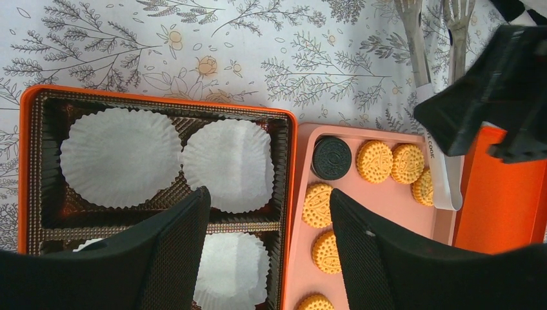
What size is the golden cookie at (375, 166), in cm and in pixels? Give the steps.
Real span ≈ 4.9 cm
Edges: (375, 140), (375, 183)
Span in pixels = 183 − 140 = 43 px
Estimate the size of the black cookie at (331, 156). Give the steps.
Real span ≈ 4.5 cm
Edges: (331, 137), (331, 179)
Span in pixels = 179 − 137 = 42 px
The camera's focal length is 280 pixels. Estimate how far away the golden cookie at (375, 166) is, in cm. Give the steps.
Depth = focal length × real span / span in pixels = 280 × 4.9 / 43 = 31.9 cm
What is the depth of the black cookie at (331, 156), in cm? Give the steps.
Depth = focal length × real span / span in pixels = 280 × 4.5 / 42 = 30.0 cm
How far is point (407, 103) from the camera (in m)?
0.360
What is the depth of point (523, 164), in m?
0.446
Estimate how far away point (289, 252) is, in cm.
27.6
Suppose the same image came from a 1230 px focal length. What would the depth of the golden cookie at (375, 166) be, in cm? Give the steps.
Depth = focal length × real span / span in pixels = 1230 × 4.9 / 43 = 140.2 cm
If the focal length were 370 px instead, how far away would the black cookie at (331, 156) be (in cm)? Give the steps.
Depth = focal length × real span / span in pixels = 370 × 4.5 / 42 = 39.6 cm
